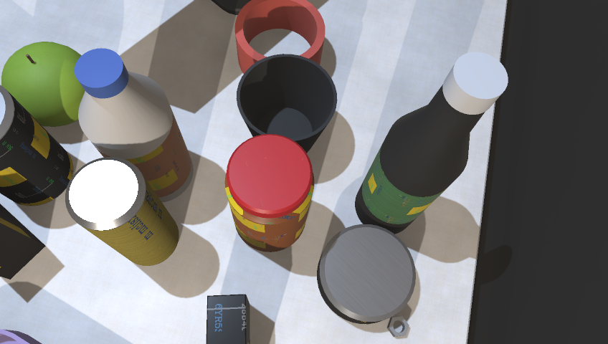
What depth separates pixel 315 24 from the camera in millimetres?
488

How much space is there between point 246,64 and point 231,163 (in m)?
0.18

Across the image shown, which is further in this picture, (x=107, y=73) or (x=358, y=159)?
(x=358, y=159)

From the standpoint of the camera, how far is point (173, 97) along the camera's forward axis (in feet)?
1.63

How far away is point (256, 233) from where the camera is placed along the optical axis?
1.238ft

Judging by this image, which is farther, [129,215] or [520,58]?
[520,58]

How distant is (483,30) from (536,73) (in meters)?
0.08

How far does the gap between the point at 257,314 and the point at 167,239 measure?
4.11 inches

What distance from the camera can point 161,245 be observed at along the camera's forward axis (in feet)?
1.29

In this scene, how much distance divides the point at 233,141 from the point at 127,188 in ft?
0.58

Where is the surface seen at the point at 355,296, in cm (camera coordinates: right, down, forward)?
(4.3, 10.5, 39.8)

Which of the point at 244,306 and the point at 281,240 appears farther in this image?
the point at 281,240

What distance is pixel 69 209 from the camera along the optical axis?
31.2 cm

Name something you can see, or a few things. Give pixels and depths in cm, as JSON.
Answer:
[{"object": "nut", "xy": [404, 324], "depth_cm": 41.9}, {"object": "can", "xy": [366, 274], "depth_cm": 40.5}]

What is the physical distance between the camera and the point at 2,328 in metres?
0.40

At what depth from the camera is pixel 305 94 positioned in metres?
0.47

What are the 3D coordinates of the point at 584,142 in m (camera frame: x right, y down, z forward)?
(0.228, -0.024, 0.381)

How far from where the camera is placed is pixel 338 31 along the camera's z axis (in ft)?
1.78
